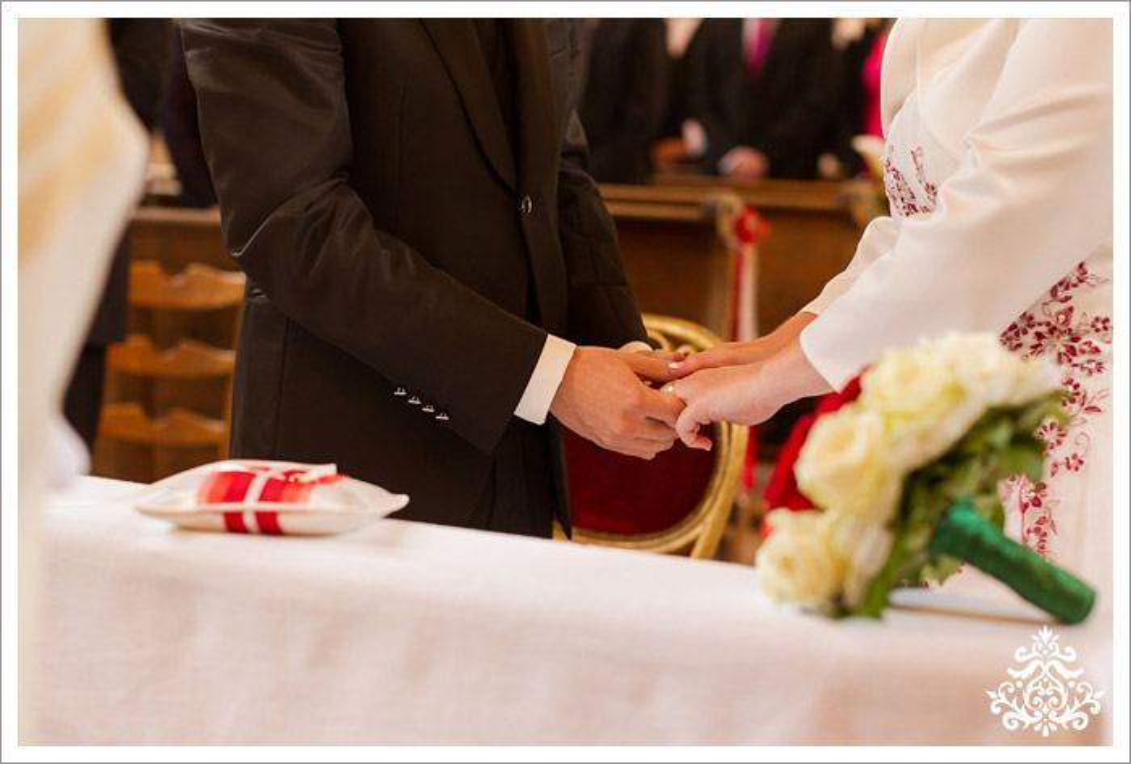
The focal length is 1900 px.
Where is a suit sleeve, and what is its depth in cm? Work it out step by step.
Location: (338, 230)
Edge pixels: (186, 20), (496, 440)
Span in pixels = sqrt((496 - 186)^2 + (440 - 20)^2) = 522 px
Real span: about 55.3 cm
Distance from the camera = focal length * real span / span in pixels = 1900 * 55.3 / 522 = 201.3 cm
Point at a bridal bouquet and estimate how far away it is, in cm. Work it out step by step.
Location: (915, 480)
Edge pixels: (766, 590), (1057, 380)
Span in pixels = sqrt((1057 - 766)^2 + (590 - 380)^2) = 359 px
Real span: about 26.2 cm
Distance from the camera = focal length * real span / span in pixels = 1900 * 26.2 / 359 = 138.7 cm
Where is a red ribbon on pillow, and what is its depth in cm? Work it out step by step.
Location: (260, 493)
Edge pixels: (197, 503), (344, 475)
Span in pixels = sqrt((344 - 197)^2 + (503 - 475)^2) = 150 px
Real span: about 12.8 cm
Distance from the camera = focal length * real span / span in pixels = 1900 * 12.8 / 150 = 162.1 cm
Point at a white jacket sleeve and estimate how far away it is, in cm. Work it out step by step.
Location: (989, 210)
Edge pixels: (837, 388), (1109, 23)
Span in pixels = sqrt((1109 - 837)^2 + (388 - 23)^2) = 455 px
Real span: about 40.7 cm
Distance from the camera = focal length * real span / span in pixels = 1900 * 40.7 / 455 = 170.0 cm
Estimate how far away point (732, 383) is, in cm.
193.6
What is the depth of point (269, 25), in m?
1.990
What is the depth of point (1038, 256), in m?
1.710
